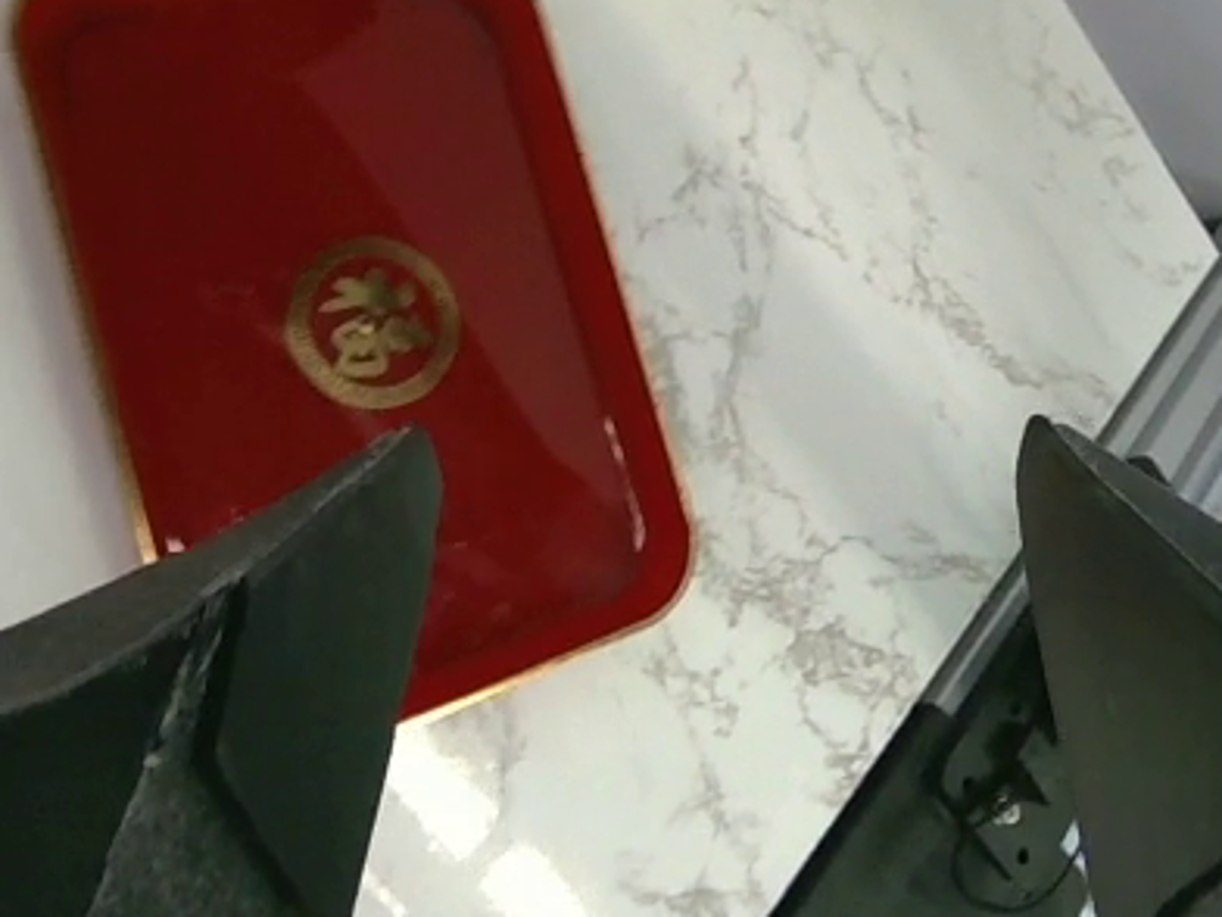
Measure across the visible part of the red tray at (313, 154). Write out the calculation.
Real size ≈ 16.1 cm
Opposite edges: (104, 371), (601, 238)
Apparent size = √((601 - 104)² + (371 - 238)²) = 514 px
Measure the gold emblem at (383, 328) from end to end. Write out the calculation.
Real size ≈ 5.3 cm
Opposite edges: (296, 285), (449, 362)
Apparent size = √((449 - 296)² + (362 - 285)²) = 171 px
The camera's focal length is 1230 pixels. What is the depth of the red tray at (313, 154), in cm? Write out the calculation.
Depth = focal length · real size / apparent size = 1230 · 16.1 / 514 = 38.5 cm
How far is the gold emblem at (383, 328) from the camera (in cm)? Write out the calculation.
Depth = focal length · real size / apparent size = 1230 · 5.3 / 171 = 38.1 cm
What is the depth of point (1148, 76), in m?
0.701
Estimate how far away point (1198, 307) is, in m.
0.646
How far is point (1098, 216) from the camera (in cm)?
61.3
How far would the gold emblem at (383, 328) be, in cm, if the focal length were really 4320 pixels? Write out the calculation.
Depth = focal length · real size / apparent size = 4320 · 5.3 / 171 = 133.9 cm
